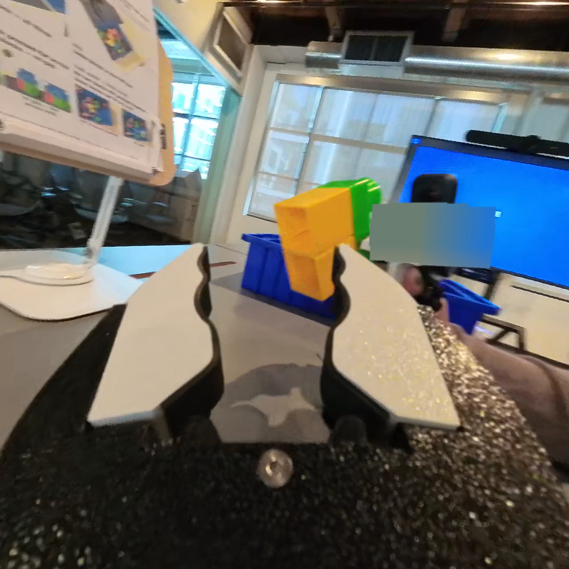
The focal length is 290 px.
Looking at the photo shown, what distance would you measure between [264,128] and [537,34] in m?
3.226

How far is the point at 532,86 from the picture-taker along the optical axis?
9.407ft

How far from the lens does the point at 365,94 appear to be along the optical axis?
392.1 centimetres

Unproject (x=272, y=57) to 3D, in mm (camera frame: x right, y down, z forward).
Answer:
(-199, -3254, 3931)

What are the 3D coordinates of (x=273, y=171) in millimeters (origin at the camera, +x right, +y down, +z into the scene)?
(-205, -1794, 4457)

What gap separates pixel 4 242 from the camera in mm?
2370

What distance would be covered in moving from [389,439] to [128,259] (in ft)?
1.861

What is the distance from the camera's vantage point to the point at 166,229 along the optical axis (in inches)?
165.54

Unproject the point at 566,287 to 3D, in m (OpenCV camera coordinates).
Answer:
(2.255, 0.008, 2.459)

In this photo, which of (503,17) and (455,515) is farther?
(503,17)

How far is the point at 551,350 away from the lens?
3621 millimetres

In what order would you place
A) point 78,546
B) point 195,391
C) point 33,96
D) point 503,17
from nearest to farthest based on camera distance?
point 78,546, point 195,391, point 33,96, point 503,17

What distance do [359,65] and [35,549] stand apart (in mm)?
3960

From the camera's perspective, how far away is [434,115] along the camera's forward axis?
12.171 ft

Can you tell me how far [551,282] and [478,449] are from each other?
3211 millimetres

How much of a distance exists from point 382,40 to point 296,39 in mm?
1285

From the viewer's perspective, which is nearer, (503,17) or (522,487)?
(522,487)

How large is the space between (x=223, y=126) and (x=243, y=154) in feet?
1.588

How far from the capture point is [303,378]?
30.3cm

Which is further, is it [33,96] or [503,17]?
[503,17]

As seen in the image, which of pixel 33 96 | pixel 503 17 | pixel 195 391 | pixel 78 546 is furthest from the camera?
pixel 503 17

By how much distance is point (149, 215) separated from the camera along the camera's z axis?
375.0 centimetres

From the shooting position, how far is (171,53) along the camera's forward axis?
12.408 ft
